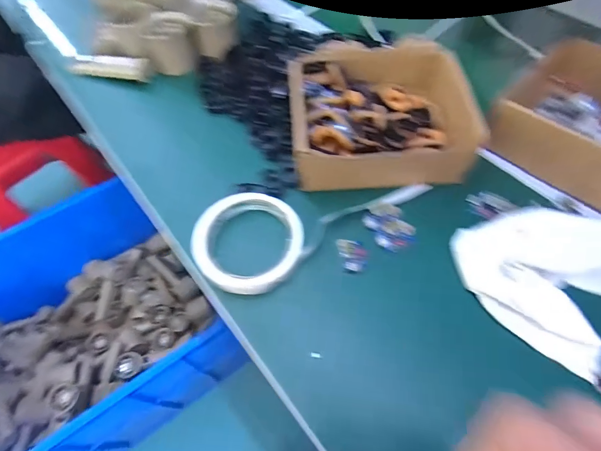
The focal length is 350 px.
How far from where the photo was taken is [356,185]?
34.6cm

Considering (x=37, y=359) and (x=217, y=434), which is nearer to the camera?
(x=37, y=359)

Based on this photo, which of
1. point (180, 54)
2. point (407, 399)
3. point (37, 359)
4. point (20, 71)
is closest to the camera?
point (407, 399)

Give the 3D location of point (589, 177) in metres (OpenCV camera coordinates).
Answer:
(0.262, -0.043, 0.315)

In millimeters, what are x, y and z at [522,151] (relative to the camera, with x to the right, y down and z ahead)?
(234, -78, 367)

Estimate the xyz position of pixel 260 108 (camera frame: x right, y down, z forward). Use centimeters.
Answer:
(-4.7, -13.6, 40.6)

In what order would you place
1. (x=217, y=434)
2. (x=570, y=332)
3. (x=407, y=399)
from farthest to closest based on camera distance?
(x=217, y=434) > (x=407, y=399) > (x=570, y=332)

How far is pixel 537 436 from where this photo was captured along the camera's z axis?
9.2 centimetres

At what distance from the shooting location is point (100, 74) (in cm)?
42.2

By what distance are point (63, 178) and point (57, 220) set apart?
47.4cm

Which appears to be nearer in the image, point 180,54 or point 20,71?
point 180,54

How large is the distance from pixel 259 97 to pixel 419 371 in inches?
13.20

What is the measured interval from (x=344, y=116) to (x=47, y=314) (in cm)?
99.0

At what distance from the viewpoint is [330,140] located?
13.94 inches

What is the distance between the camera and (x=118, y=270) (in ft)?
2.90

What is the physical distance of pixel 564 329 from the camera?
0.27m

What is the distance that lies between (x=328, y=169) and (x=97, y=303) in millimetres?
858

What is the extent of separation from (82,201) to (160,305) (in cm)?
33.5

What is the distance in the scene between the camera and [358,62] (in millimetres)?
382

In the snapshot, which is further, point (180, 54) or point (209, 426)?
point (209, 426)

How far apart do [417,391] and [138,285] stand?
79.8 cm

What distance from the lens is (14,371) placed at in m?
0.83

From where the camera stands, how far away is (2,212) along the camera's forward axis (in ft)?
2.86
